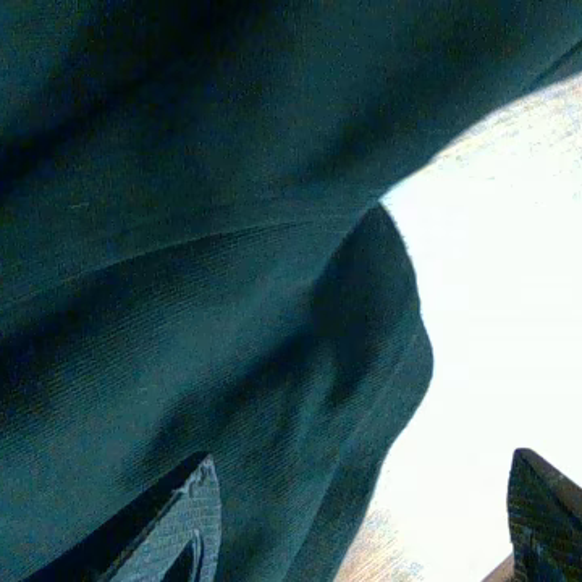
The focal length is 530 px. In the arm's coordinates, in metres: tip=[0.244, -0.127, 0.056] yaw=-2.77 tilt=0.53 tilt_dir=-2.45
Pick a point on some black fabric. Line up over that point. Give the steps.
Black fabric: pixel (133, 301)
Going straight down, the gripper lands at: (246, 344)
Gap right in the picture ≈ -0.030 m
Gap up in the picture ≈ 0.020 m
Picture right, in the arm's axes = (cos(yaw), sin(yaw)) = (cos(-2.77), sin(-2.77)) = (-0.932, -0.363)
Picture up, in the arm's axes = (-sin(yaw), cos(yaw)) = (0.363, -0.932)
Move = gap right × picture right + gap up × picture up = -0.030 × (-0.932, -0.363) + 0.020 × (0.363, -0.932) = (0.035, -0.008) m
Goal = tip + move = (0.244, -0.127) + (0.035, -0.008) = (0.279, -0.135) m
Length of the move = √(0.035² + (-0.008)²) = 0.036 m
Lined up before the move (within 0.02 m)? 0.036 ≥ 0.02, so no
